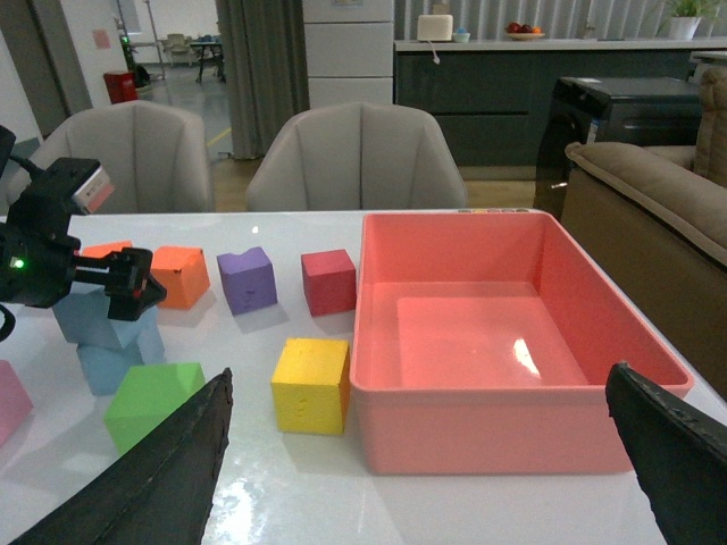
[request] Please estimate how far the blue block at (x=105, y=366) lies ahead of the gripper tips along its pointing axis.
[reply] The approach depth from the fingertips to the blue block at (x=105, y=366) is about 26.1 centimeters.
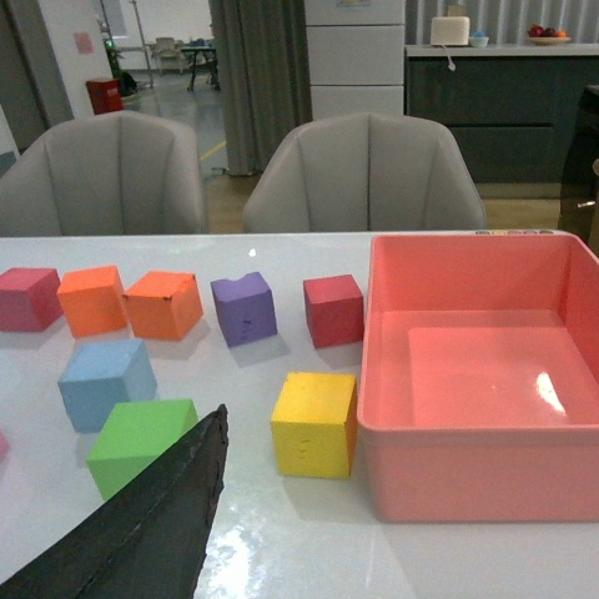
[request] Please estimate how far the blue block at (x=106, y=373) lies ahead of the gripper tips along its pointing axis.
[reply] The approach depth from the fingertips to the blue block at (x=106, y=373) is about 27.0 centimeters.
